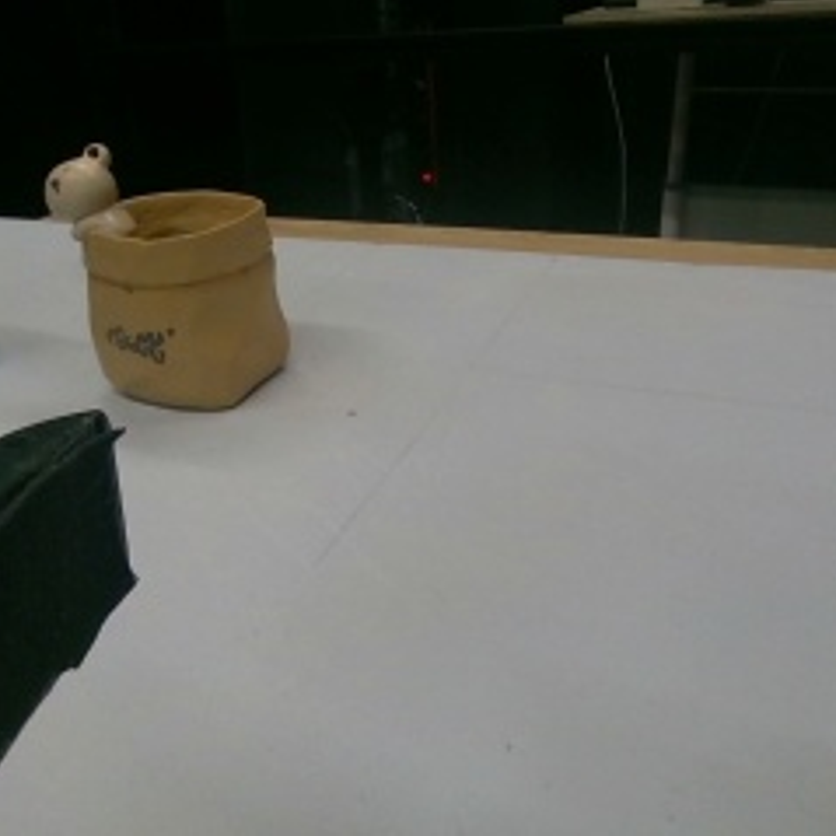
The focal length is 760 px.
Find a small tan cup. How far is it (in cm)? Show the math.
Pixel: (183, 278)
Edges: (93, 315), (273, 289)
Apparent size = sqrt((273 - 93)**2 + (315 - 289)**2) = 182 px
True size ~ 7.5 cm
Depth = focal length * true size / apparent size = 760 * 7.5 / 182 = 31.3 cm
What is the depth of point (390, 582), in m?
0.227
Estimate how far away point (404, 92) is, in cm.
193.3
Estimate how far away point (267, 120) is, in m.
1.558
